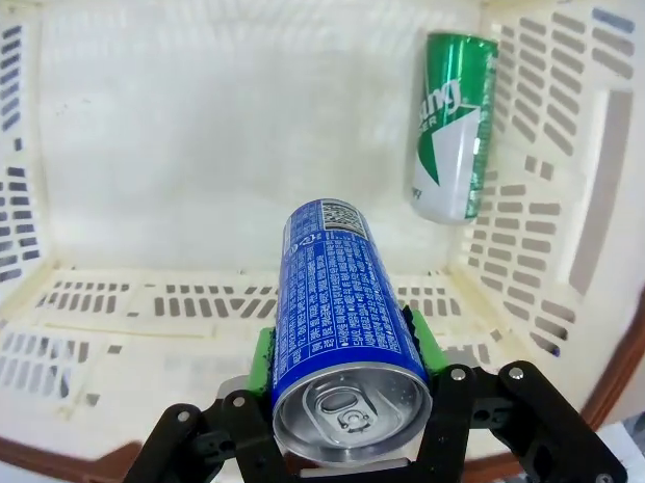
The camera sees the blue can located at (x=340, y=323) at a depth of 114 mm.
Measured from the camera, the green can located at (x=454, y=123) is 229 mm away.
The distance of the blue can located at (x=340, y=323) from the green can located at (x=454, y=123) is about 174 mm.
Of pixel (x=274, y=414) and pixel (x=197, y=95), the lower depth value goes to pixel (x=274, y=414).
Measured point to point, pixel (x=573, y=172) and pixel (x=197, y=95) are 250 mm apart.
The distance between the lens and pixel (x=323, y=37) is 243 mm.
